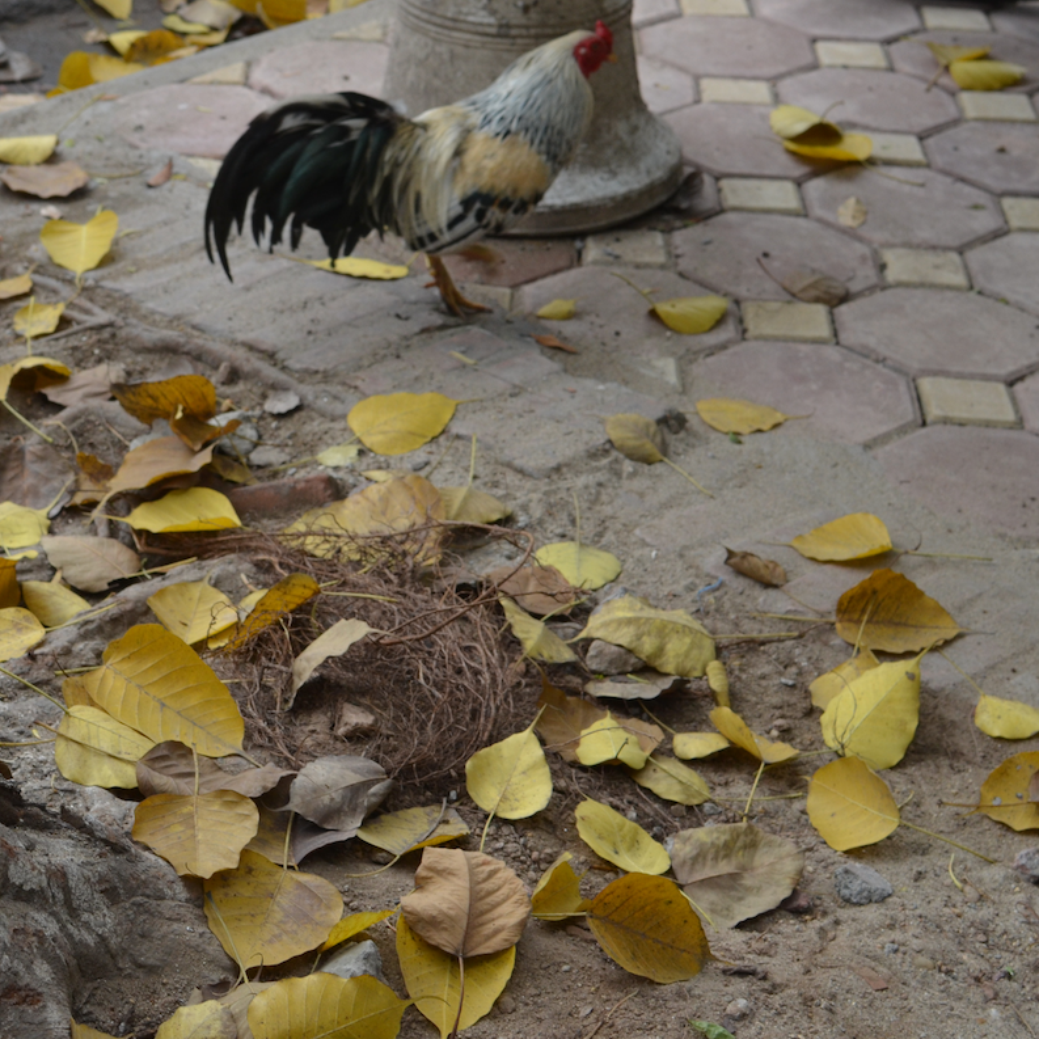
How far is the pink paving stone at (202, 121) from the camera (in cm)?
341.8
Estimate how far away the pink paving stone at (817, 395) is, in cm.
256.6
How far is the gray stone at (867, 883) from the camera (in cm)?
157.3
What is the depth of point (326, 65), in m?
3.648
